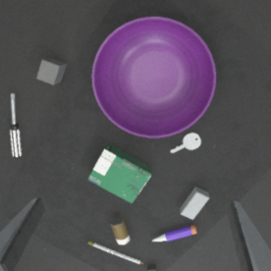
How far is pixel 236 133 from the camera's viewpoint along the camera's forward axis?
40.4cm

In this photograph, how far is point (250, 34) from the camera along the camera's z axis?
13.87 inches

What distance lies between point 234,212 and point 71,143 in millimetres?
374

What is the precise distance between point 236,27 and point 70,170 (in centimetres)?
35.7

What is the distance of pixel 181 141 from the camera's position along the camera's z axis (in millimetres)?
420

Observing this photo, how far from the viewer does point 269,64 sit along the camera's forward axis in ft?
1.183

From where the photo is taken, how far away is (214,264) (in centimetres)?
50.9

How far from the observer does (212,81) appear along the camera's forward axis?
342 mm

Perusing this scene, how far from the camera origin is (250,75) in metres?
0.370

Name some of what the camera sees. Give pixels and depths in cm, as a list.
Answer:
- marker (178, 234): 46.6 cm
- bowl (153, 76): 38.6 cm
- battery (120, 231): 46.4 cm
- box (120, 174): 42.2 cm
- key (189, 142): 41.6 cm
- screwdriver (15, 132): 43.3 cm

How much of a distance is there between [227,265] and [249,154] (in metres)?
0.270

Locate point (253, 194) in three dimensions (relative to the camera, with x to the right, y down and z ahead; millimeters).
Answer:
(214, 106, 441)

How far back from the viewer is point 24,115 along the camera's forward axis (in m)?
0.436

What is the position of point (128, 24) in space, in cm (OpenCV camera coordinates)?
(-1.2, -14.5, 32.7)
